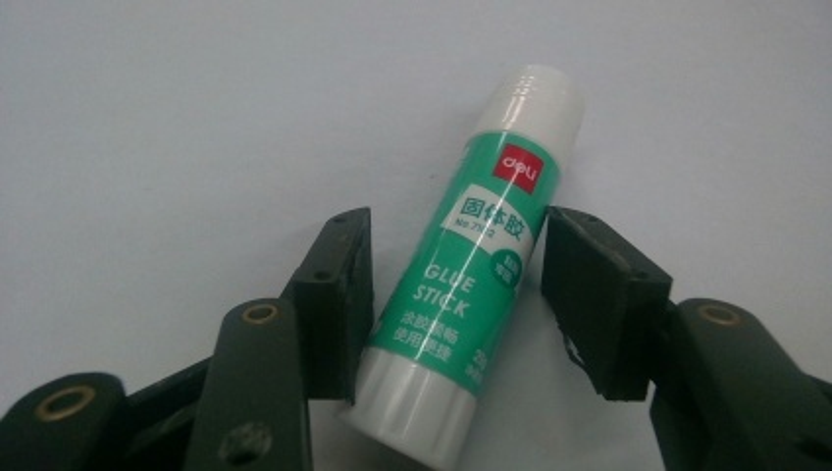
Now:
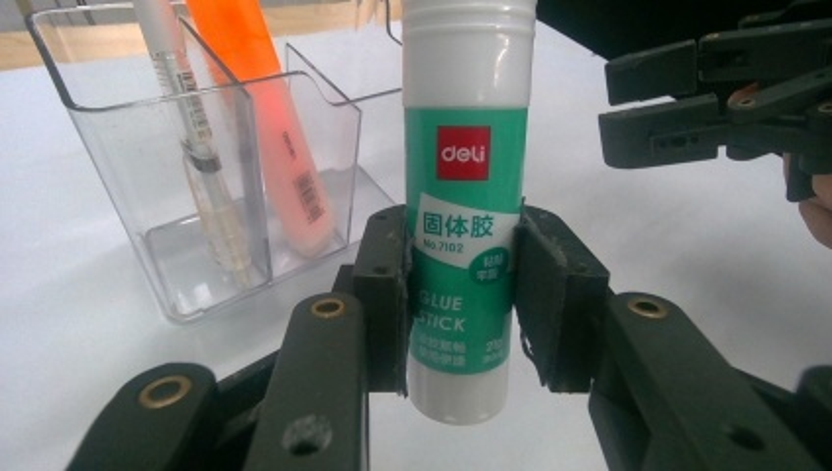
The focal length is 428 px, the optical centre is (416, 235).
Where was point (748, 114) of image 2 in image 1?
out of view
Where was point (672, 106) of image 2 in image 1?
moved
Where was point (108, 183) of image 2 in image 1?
out of view
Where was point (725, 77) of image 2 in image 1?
out of view
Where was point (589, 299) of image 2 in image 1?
on the gripper
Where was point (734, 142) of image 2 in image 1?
moved
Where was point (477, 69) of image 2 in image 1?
moved
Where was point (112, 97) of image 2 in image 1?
out of view
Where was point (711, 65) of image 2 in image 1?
moved
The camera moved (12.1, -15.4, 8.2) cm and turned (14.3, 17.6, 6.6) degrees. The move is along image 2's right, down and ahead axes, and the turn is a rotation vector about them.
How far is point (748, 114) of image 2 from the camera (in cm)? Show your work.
In image 1: out of view, so can't triangulate
Depth by eye ≈ 14.1 cm
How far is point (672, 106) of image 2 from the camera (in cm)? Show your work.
In image 1: it moved, so can't triangulate
Depth by eye ≈ 15.3 cm
